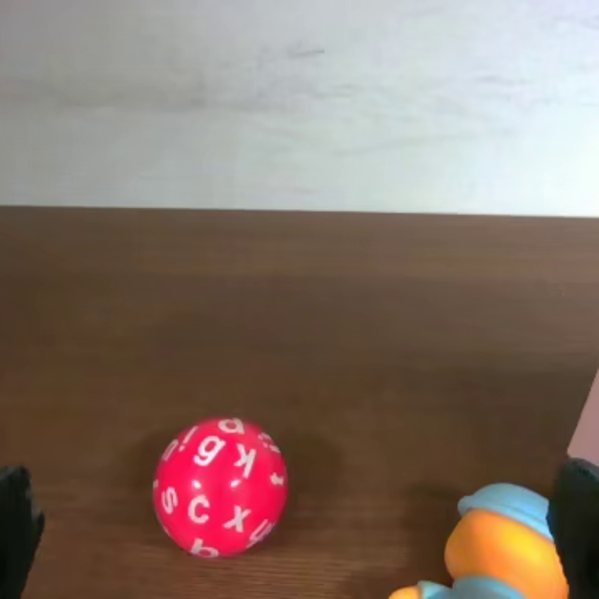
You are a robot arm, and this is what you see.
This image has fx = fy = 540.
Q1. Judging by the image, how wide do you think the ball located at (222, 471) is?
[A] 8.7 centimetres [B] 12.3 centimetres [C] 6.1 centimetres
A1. C

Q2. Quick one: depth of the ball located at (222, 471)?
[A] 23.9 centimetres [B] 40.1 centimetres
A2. A

